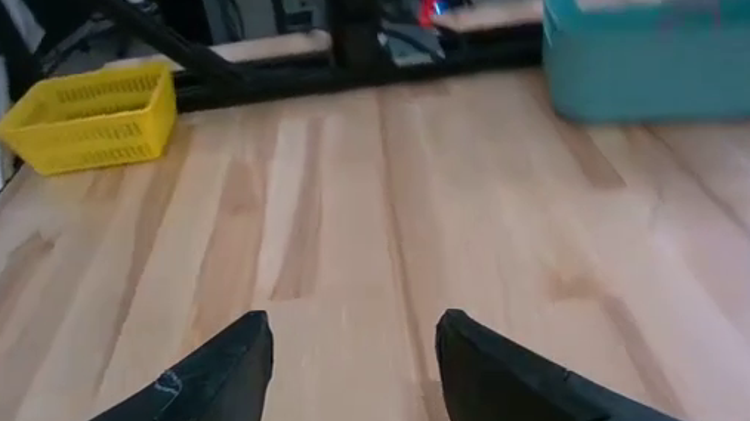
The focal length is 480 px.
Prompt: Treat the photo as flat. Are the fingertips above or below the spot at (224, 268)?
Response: Below

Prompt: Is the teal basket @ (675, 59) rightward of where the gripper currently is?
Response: Yes

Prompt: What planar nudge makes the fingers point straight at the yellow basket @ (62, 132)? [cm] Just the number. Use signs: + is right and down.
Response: [-24.2, -0.5]

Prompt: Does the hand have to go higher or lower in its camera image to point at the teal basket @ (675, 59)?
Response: up

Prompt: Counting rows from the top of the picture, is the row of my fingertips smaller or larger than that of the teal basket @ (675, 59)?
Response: Larger

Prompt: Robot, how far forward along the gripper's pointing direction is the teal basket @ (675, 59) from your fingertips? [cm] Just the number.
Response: 27.4

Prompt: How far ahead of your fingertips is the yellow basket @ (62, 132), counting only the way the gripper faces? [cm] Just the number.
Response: 35.2

